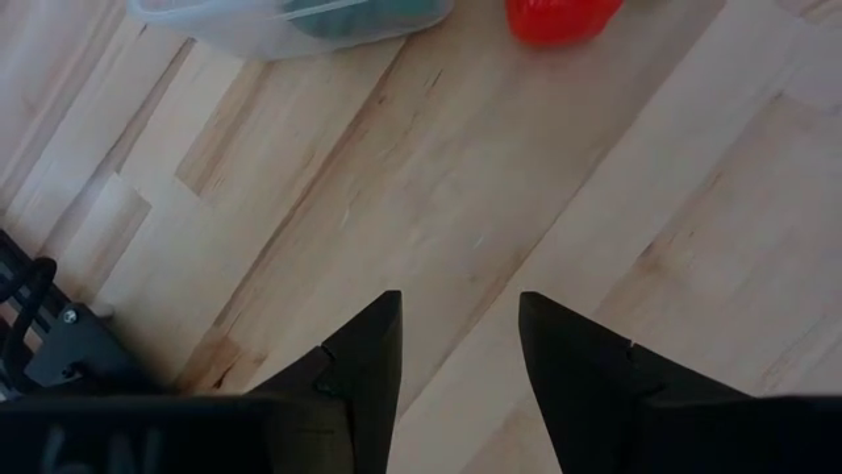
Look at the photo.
How far do the fingertips need to slide left or right to match up with the red toy in cm? A rough figure will do.
=> 5 right
From the tips of the fingers, how far forward along the approach axis is the red toy in cm? A rough figure will do. Number only.
=> 14
Need the vertical delta between the gripper's pointing axis and the red toy in gripper coordinates. (Unit: cm) A rough figure will do.
=> 9 up
